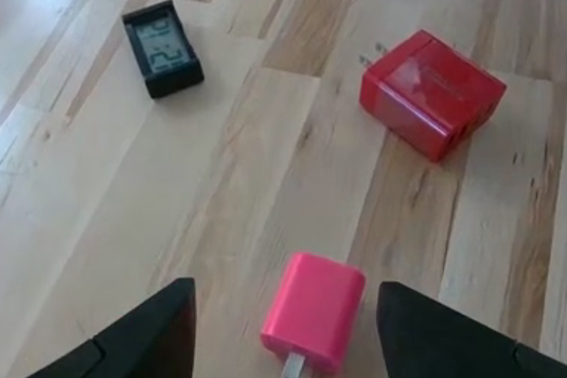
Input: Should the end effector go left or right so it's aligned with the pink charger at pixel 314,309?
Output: Right.
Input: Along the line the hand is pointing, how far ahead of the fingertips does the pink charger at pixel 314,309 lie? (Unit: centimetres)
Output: Roughly 7.1cm.
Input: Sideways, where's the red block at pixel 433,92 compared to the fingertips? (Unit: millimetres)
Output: Right by 84mm.
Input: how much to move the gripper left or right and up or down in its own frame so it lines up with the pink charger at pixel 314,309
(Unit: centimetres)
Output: Right by 1.8cm and down by 4.0cm.
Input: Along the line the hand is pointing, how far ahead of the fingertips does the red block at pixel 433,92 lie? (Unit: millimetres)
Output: Roughly 151mm.
